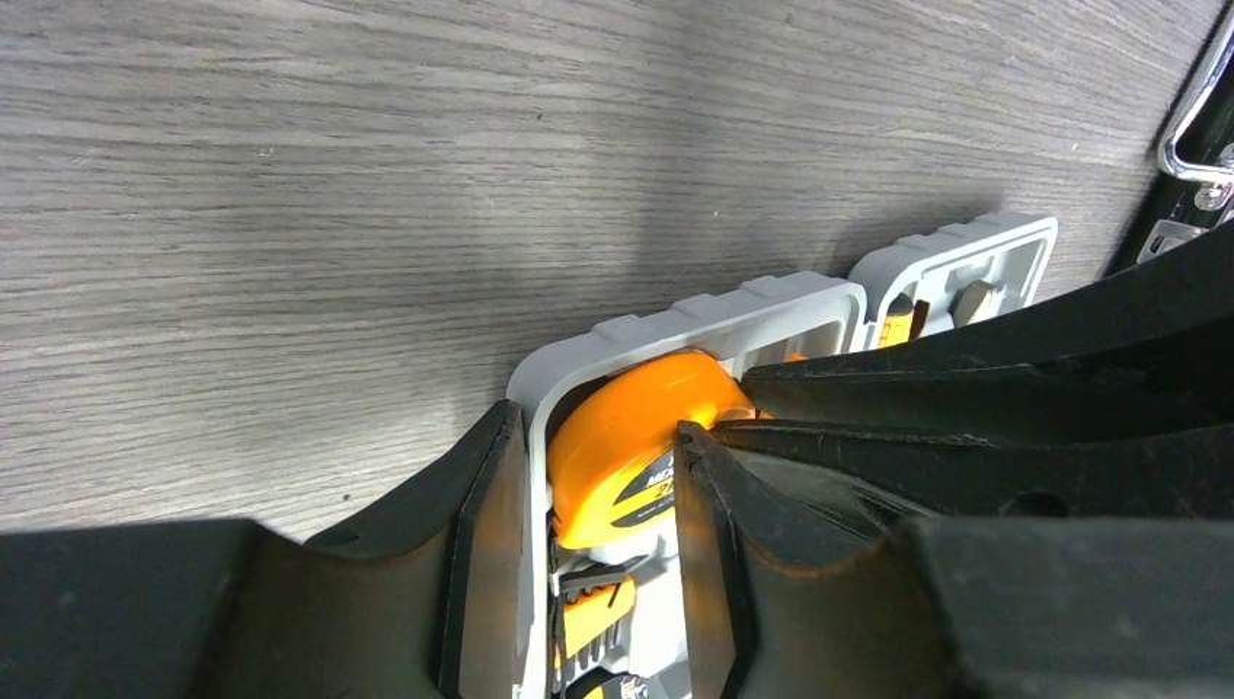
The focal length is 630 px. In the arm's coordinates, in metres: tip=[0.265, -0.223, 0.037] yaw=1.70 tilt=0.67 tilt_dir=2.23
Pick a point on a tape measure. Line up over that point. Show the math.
Tape measure: pixel (610, 450)
Going straight down, the gripper lands at: (603, 428)
Gap right in the picture ≈ -0.001 m
Gap up in the picture ≈ -0.002 m
Picture right, in the arm's axes = (cos(yaw), sin(yaw)) = (cos(1.70), sin(1.70)) = (-0.129, 0.992)
Picture up, in the arm's axes = (-sin(yaw), cos(yaw)) = (-0.992, -0.129)
Move = gap right × picture right + gap up × picture up = -0.001 × (-0.129, 0.992) + (-0.002) × (-0.992, -0.129) = (0.002, -0.001) m
Goal = tip + move = (0.265, -0.223) + (0.002, -0.001) = (0.267, -0.224) m
Distance to move = √(0.002² + (-0.001)²) = 0.002 m
Already lined up (within 0.02 m)? 0.002 < 0.02, so yes
